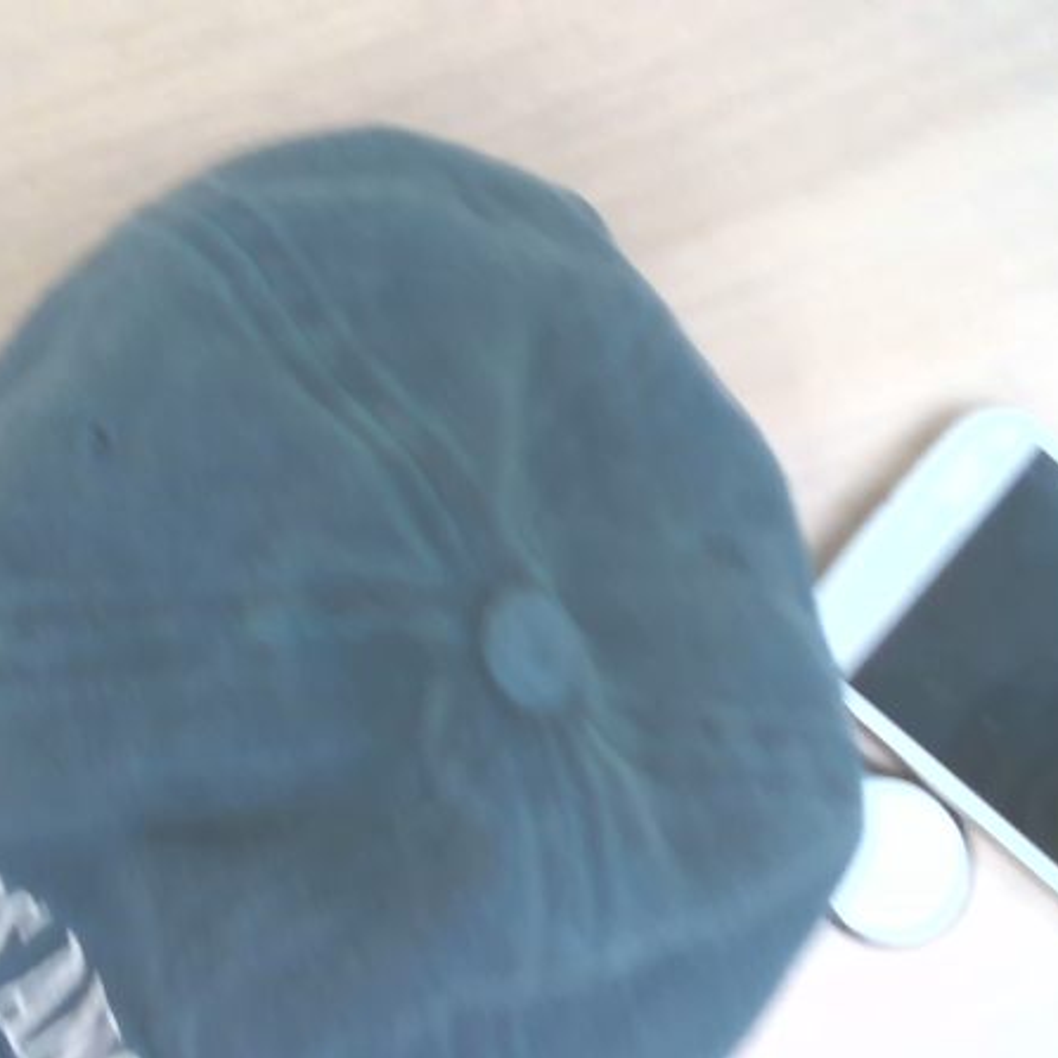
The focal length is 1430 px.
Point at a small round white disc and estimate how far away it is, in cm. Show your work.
Pixel: (902, 867)
Endpoints: (884, 948), (929, 794)
Size in pixels = sqrt((929 - 884)^2 + (948 - 794)^2) = 160 px
True size: about 3.3 cm
Distance = focal length * true size / size in pixels = 1430 * 3.3 / 160 = 29.5 cm
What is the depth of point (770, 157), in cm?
31.4
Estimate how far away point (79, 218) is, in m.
0.32
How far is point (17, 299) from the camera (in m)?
0.32
